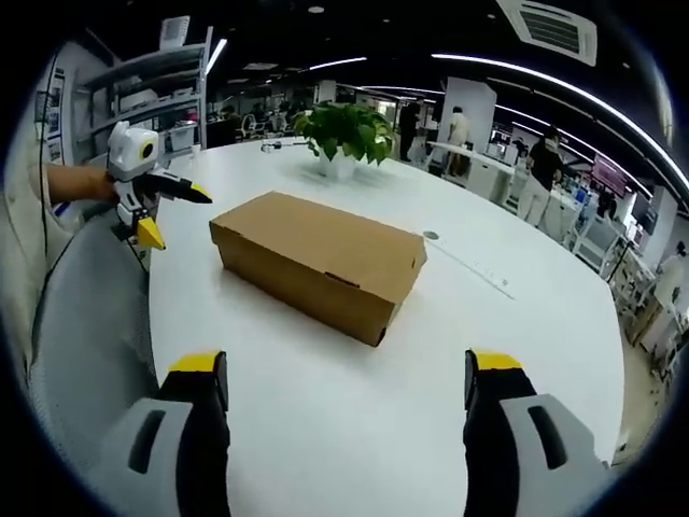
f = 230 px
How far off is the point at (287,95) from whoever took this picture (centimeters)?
About 506.3 cm.

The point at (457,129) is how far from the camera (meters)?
About 4.055 m.

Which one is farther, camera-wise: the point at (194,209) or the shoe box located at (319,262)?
The point at (194,209).

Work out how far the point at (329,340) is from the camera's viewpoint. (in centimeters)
About 27.6 cm.

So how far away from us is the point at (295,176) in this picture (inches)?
About 31.9 in.

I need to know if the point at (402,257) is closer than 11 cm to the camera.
No.

